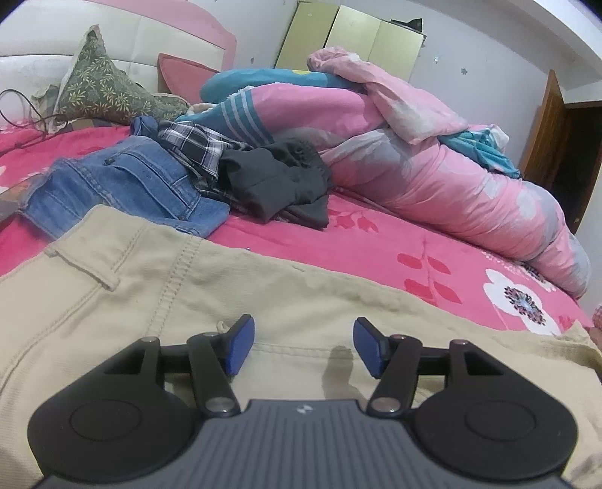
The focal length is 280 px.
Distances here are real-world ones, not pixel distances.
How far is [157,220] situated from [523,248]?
897 millimetres

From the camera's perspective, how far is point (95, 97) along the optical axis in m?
0.438

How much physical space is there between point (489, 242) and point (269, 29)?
6.672 feet

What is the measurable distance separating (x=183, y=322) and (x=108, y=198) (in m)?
0.167

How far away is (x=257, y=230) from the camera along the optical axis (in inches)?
12.92

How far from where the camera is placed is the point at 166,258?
15.4 centimetres

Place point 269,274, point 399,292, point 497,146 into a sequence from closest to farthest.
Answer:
point 269,274
point 399,292
point 497,146

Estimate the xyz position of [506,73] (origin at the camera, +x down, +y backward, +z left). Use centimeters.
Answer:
(-174.1, -166.6, -191.6)

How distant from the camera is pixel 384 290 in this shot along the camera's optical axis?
8.71 inches

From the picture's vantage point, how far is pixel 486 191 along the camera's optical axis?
23.33 inches

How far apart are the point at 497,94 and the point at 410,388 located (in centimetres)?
293.7

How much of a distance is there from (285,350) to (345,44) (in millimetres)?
2313

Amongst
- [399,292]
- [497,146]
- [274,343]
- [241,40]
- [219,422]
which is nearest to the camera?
[219,422]

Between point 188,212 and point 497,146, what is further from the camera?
point 497,146

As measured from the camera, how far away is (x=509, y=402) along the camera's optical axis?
51 mm

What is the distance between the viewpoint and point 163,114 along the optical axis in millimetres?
631

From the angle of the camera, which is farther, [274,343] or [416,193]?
[416,193]

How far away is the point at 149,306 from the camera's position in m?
0.132

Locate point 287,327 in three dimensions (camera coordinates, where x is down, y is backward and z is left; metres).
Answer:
(0.042, -0.167, 0.009)

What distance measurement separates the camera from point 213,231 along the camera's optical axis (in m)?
0.280

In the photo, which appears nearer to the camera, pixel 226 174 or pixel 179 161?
pixel 179 161

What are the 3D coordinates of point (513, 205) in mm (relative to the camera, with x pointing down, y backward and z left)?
(-144, -603, -582)

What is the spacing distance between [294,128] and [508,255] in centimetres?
69.0
